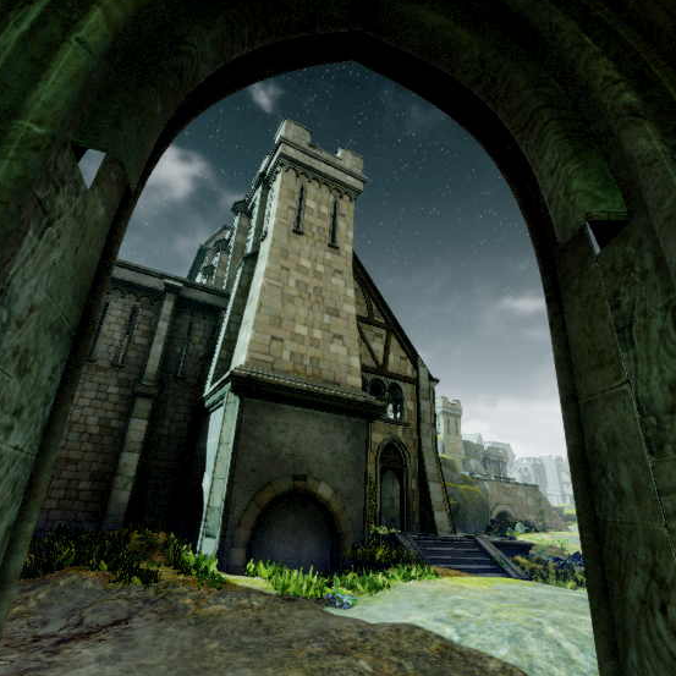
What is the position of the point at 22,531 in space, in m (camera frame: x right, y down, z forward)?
(-0.80, 0.49, 0.97)

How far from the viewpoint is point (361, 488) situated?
12.1 metres

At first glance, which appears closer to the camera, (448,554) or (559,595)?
(559,595)

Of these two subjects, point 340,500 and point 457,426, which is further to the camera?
point 457,426

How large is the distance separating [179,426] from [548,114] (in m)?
15.5

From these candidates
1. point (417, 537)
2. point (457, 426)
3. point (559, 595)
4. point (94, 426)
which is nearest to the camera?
point (559, 595)

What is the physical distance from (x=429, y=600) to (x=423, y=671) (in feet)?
10.2

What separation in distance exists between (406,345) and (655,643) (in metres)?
18.4

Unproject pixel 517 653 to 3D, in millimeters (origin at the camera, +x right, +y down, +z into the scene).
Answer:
(2486, 4385, 5583)

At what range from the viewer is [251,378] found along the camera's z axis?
11133 mm

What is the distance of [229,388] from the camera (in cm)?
1098

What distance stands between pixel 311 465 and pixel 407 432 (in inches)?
284

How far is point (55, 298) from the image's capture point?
976 mm

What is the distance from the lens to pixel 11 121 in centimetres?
74

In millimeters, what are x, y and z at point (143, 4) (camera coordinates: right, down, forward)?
(-522, -894, 1020)

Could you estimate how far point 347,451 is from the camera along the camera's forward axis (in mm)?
12269

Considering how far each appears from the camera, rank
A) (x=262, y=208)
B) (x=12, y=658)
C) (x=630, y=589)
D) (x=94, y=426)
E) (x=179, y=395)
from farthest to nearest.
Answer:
(x=262, y=208) → (x=179, y=395) → (x=94, y=426) → (x=12, y=658) → (x=630, y=589)

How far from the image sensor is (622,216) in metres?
1.09

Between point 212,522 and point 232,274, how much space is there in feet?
36.8

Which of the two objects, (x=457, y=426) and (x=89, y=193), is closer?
(x=89, y=193)

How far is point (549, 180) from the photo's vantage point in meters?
1.26

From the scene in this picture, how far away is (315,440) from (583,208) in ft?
37.2

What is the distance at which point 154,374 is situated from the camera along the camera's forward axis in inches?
568
